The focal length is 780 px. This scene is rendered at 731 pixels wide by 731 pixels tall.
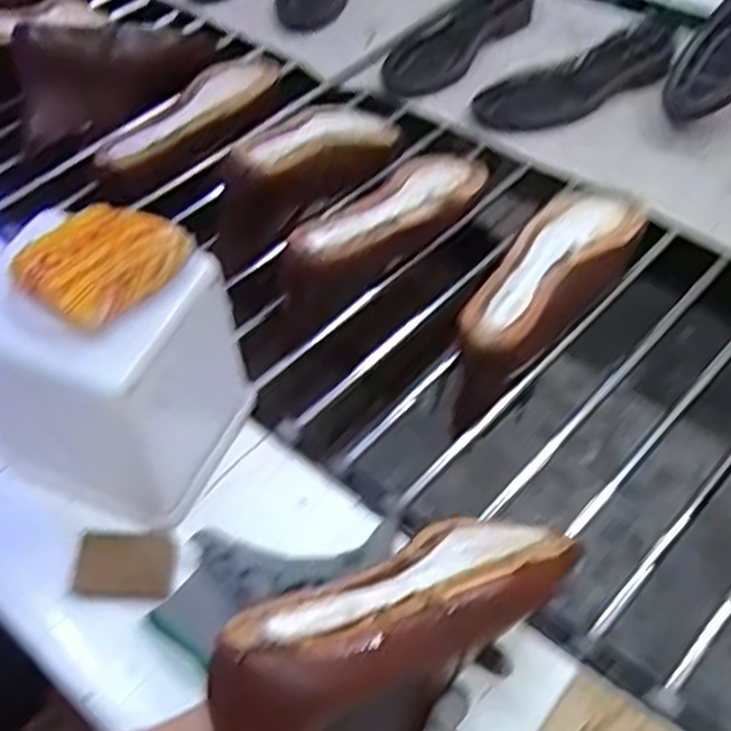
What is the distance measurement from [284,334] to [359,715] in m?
0.45

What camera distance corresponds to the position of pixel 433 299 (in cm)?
78.3

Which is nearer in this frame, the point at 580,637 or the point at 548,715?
the point at 548,715

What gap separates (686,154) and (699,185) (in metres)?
0.06

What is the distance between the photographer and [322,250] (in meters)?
0.72

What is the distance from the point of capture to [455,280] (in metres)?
0.80

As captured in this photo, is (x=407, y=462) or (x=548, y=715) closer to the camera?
(x=548, y=715)

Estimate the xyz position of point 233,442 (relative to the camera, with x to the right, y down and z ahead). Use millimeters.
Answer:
(-106, 62, 618)

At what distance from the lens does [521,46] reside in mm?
1085

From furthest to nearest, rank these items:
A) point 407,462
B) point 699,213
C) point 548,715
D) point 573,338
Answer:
point 699,213
point 573,338
point 407,462
point 548,715

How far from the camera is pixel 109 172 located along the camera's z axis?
88.5 cm

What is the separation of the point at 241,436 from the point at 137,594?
15.0cm

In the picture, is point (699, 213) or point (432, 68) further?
point (432, 68)

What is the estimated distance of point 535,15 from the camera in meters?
1.12

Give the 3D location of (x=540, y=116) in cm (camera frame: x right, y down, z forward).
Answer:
(20.7, -29.4, 97.7)

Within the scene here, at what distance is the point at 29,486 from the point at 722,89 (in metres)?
0.83

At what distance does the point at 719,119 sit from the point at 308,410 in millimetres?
614

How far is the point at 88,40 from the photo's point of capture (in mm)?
969

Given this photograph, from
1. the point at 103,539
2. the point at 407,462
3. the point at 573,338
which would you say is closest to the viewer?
the point at 103,539

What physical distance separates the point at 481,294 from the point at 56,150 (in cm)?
57.9

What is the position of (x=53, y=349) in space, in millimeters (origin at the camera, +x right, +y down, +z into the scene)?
(-193, -10, 475)

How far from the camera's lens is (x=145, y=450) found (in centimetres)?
58.1

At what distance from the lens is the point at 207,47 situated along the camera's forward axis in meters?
1.13
